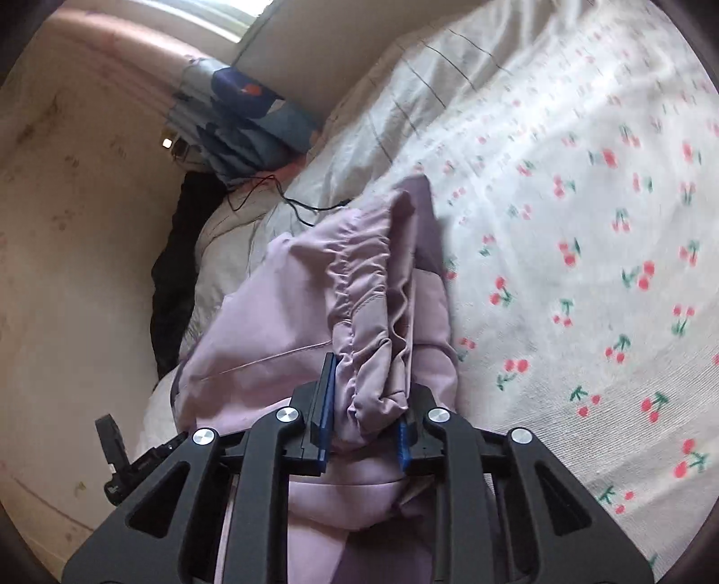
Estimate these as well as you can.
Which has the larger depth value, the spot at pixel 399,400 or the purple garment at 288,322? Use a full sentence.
Given the spot at pixel 399,400 and the purple garment at 288,322, the farther one from the lens is the purple garment at 288,322.
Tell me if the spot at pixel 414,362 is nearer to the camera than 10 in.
yes
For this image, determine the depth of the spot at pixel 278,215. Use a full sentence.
Measured from the camera, the spot at pixel 278,215 is 507 mm away.
